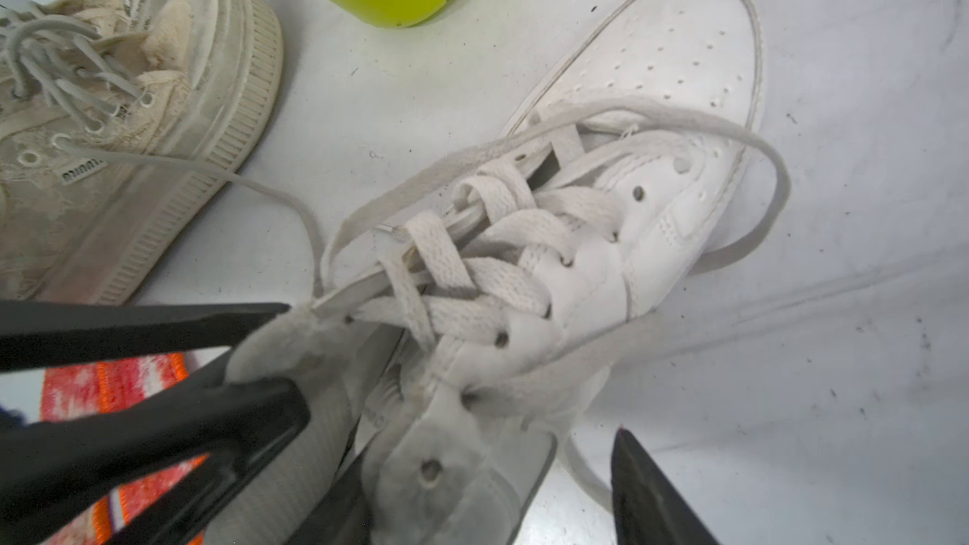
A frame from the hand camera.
Would a rule saying the gripper must be to the left of the beige sneaker located at (171,91), in the camera's view, be satisfied?
No
Which of the two gets the smaller horizontal pixel coordinate, the beige sneaker located at (171,91) or the shoe located at (590,203)?
The beige sneaker
If a grayscale depth render shows close things white and distant things black, which would be blacker, the beige sneaker located at (171,91) or the shoe located at (590,203)?
The beige sneaker
If someone said the beige sneaker located at (171,91) is farther from the camera than the shoe located at (590,203), would they be wrong or right?
Right
Counting pixel rows from the top of the image, which of the shoe located at (590,203) or the beige sneaker located at (171,91) has the lower row index?
The beige sneaker
